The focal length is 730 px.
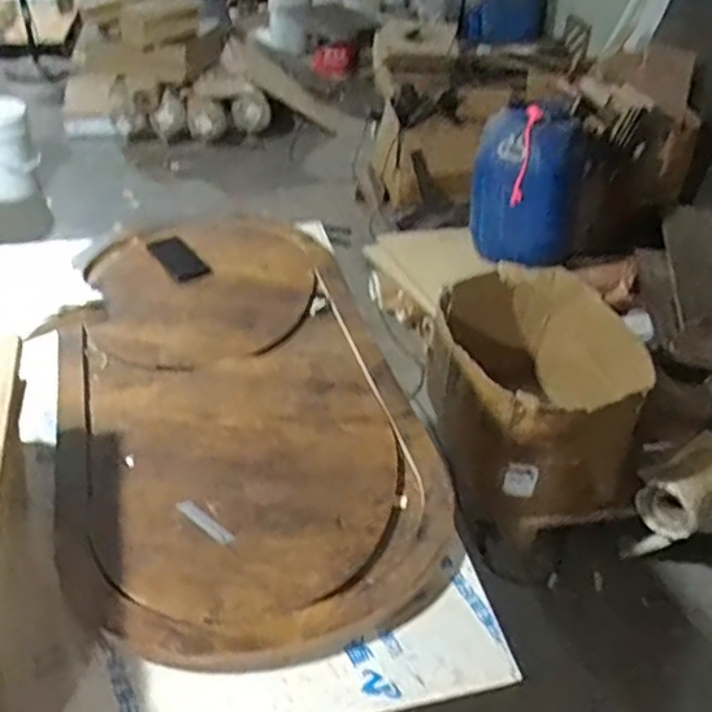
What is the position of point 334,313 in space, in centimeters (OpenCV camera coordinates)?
(-4.2, -8.2, 141.7)

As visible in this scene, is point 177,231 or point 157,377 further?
point 177,231

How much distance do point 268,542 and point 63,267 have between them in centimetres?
80.1

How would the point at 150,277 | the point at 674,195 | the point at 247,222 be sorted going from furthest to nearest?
the point at 674,195
the point at 247,222
the point at 150,277

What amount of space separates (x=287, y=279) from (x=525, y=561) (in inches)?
46.54

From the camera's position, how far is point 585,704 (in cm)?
209.0

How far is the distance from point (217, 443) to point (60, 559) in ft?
0.900

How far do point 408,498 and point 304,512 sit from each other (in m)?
0.154

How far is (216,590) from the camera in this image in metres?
0.914

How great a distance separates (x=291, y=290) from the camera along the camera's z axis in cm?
145.4

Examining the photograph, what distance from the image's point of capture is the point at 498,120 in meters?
2.316

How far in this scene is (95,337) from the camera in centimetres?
132.5

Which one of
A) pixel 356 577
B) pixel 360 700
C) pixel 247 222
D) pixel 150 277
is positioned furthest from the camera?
pixel 247 222

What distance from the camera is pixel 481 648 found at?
90.6 cm

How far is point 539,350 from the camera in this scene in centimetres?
224.8

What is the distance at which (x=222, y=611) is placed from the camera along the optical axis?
35.09 inches

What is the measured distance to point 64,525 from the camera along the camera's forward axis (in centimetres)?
100.5

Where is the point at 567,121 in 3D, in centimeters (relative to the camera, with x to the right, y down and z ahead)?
(75.4, -83.7, 260.1)

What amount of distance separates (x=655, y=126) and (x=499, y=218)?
57.1 centimetres

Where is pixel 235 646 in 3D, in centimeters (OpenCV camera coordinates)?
(-14.3, 34.6, 86.8)

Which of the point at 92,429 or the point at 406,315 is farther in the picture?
the point at 406,315

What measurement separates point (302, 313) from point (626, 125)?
1413mm
